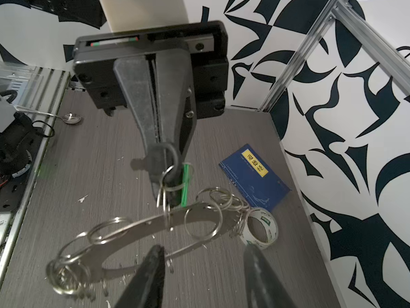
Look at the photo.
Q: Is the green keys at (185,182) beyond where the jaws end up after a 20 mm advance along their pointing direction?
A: yes
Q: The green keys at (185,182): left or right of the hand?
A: left
